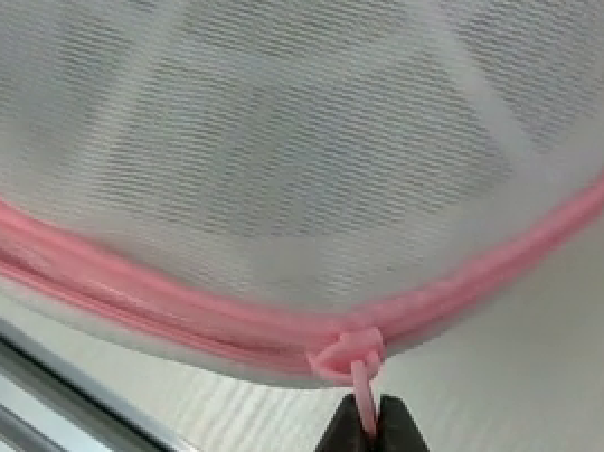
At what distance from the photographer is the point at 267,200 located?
12.8 centimetres

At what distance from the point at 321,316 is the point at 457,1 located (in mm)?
49

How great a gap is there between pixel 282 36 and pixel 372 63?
0.013 meters

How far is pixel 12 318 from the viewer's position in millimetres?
300

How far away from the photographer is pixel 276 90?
125 mm

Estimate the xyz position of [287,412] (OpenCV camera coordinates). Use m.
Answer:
(-0.004, 0.057, 0.267)

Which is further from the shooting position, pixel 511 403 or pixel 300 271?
pixel 511 403

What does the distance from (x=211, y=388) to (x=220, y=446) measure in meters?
0.018

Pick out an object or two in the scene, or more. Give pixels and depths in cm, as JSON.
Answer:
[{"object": "bag", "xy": [276, 23], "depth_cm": 12.4}]

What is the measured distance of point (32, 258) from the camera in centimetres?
13.2

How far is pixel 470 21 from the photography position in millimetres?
125

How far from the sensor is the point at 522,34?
0.127 meters

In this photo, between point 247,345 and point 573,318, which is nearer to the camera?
point 247,345

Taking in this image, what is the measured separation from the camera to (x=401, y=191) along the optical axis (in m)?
0.128

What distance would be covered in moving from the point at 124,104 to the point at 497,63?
5.3 cm

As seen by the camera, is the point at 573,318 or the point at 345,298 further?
the point at 573,318

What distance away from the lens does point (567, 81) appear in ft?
0.427

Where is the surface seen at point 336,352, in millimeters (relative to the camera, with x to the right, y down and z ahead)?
(5, 19, 129)
